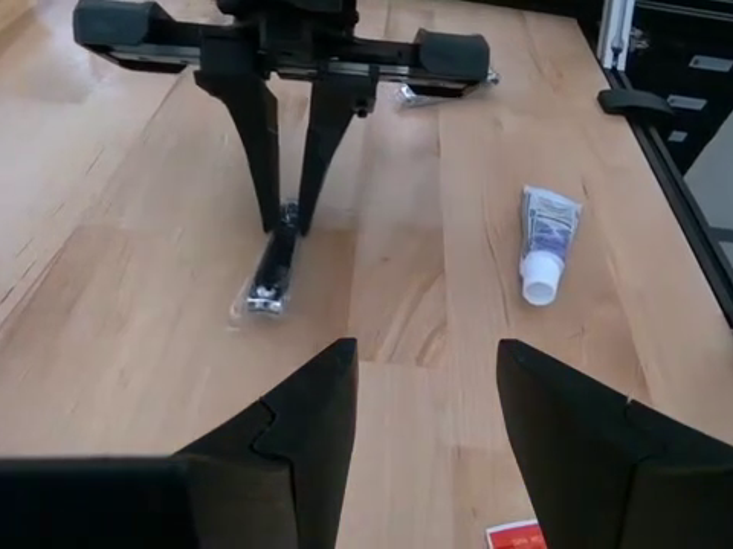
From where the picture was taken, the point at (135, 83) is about 34.1 centimeters away.
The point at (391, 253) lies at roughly 25.8 centimeters from the camera.
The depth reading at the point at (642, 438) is 6.1 centimeters.
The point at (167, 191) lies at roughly 27.3 centimeters from the camera.
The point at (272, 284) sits 22.2 centimeters from the camera.
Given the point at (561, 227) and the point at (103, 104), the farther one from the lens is the point at (103, 104).
